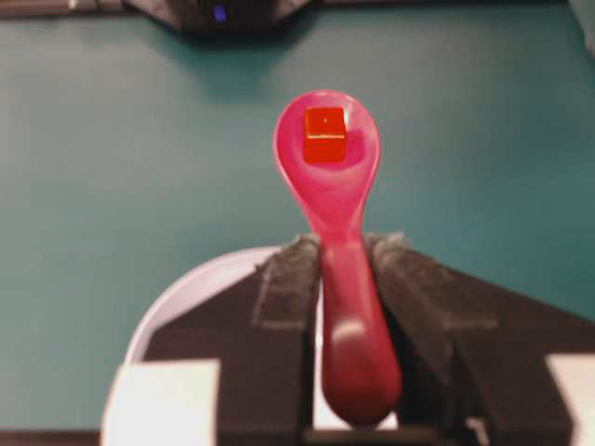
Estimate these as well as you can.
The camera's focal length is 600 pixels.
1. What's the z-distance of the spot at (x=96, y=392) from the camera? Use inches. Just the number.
14.0
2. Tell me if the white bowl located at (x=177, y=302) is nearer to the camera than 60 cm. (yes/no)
Yes.
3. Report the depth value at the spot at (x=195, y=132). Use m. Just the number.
0.495
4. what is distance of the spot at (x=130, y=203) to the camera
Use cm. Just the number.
44.6
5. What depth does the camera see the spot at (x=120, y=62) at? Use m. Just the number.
0.547
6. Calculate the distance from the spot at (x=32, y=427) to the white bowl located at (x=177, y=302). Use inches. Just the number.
4.4
